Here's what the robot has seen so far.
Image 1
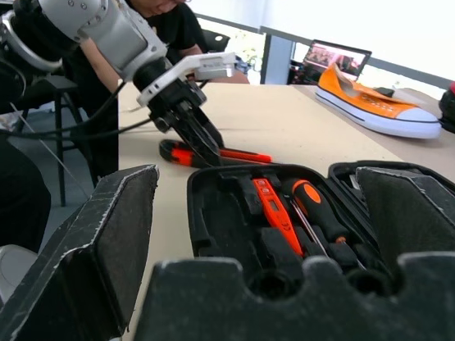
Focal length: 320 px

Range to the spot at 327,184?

~32.0 centimeters

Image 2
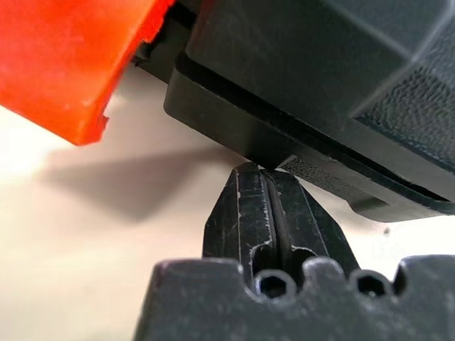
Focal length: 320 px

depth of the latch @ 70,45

~5.5 centimeters

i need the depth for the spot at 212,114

~7.7 centimeters

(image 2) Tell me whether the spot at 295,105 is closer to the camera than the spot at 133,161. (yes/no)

yes

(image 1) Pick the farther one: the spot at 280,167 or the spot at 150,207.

the spot at 280,167

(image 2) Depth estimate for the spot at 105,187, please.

~10.3 centimeters

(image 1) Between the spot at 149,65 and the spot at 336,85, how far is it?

~45.8 centimeters

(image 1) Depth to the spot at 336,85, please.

~66.4 centimeters

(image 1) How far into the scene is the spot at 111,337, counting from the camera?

~6.8 centimeters

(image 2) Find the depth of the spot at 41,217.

~9.6 centimeters

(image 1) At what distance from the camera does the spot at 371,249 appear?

~25.0 centimeters

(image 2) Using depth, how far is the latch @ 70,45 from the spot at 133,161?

~5.5 centimeters

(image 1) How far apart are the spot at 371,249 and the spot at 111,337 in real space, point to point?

~22.9 centimeters

